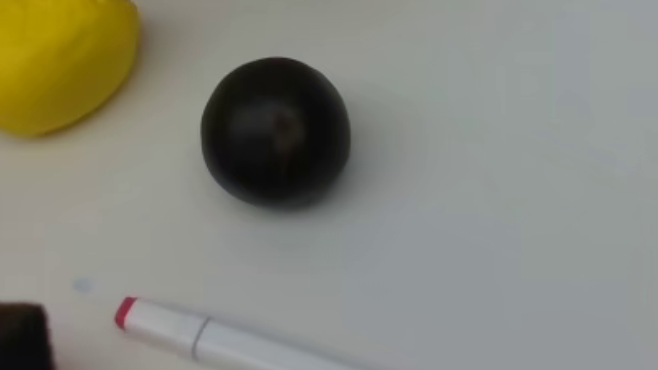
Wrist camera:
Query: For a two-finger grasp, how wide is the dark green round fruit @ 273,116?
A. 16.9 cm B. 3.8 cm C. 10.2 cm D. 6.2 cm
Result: D.
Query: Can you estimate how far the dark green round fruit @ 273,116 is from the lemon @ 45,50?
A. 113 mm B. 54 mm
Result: A.
